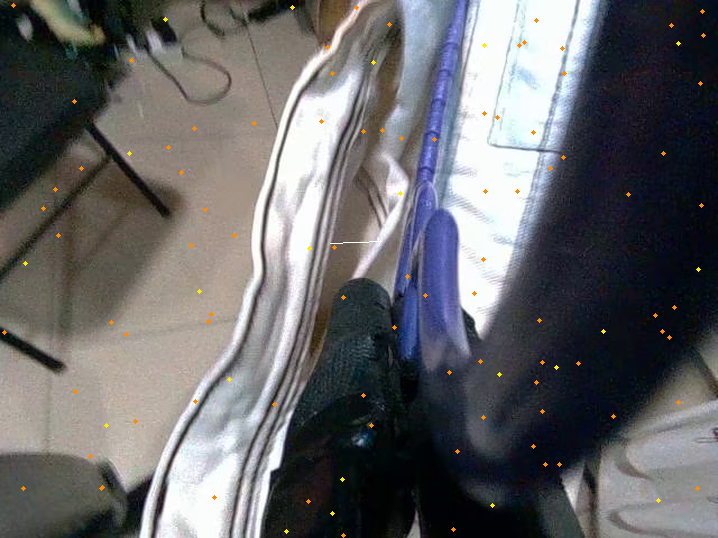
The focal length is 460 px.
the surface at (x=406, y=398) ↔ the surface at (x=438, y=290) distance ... 1.9 cm.
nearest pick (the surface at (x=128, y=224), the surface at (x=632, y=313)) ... The surface at (x=632, y=313).
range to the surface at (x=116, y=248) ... 95.2 cm.
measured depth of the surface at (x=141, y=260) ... 94.5 cm.
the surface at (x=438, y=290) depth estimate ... 7.5 cm.
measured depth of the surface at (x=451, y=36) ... 12.8 cm.
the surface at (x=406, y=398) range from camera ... 7.6 cm.
